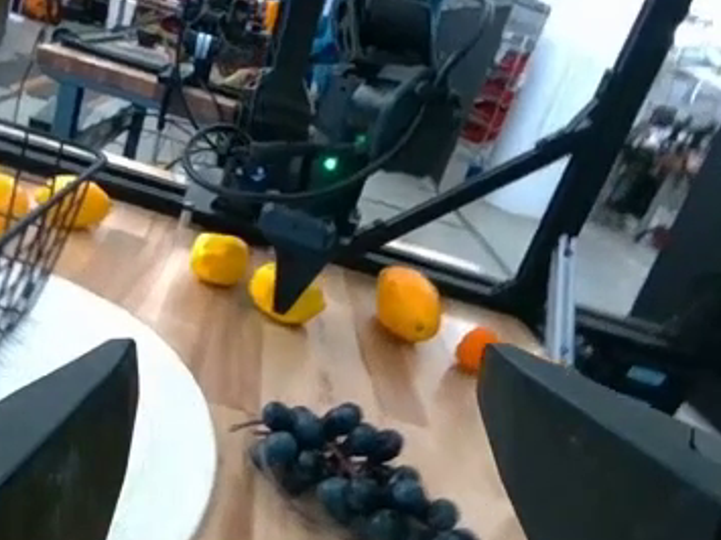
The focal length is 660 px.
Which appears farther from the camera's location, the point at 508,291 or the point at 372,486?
the point at 508,291

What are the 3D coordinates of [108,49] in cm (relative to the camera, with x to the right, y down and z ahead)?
(-75.0, -65.9, 186.1)

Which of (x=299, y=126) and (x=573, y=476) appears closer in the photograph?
(x=573, y=476)

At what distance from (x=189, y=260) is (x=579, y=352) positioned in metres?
0.498

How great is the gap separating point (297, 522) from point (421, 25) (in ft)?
1.324

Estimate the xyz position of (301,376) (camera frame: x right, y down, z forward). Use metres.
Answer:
(-0.047, 0.082, 0.506)

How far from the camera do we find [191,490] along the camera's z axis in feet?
1.143

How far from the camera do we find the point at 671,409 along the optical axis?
2.910 feet

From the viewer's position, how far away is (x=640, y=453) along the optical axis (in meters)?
0.075

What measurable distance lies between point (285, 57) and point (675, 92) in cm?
448.6

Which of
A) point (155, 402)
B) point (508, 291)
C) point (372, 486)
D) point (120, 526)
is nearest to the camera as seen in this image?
point (120, 526)

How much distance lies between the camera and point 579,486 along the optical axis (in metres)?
0.085

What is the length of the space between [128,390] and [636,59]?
74.8 centimetres

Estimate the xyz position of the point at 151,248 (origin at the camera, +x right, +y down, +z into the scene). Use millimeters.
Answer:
(-206, -21, 624)

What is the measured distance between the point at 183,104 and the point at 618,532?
171.1cm

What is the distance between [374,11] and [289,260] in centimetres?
21.9

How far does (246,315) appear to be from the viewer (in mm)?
568

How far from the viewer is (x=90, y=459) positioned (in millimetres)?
79

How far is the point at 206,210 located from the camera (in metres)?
0.728

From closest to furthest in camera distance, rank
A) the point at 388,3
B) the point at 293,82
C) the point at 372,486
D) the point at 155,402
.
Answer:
the point at 372,486 < the point at 155,402 < the point at 388,3 < the point at 293,82

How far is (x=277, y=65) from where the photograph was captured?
2.279ft

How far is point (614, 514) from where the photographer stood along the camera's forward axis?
0.260ft

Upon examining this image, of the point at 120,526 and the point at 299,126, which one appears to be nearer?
the point at 120,526
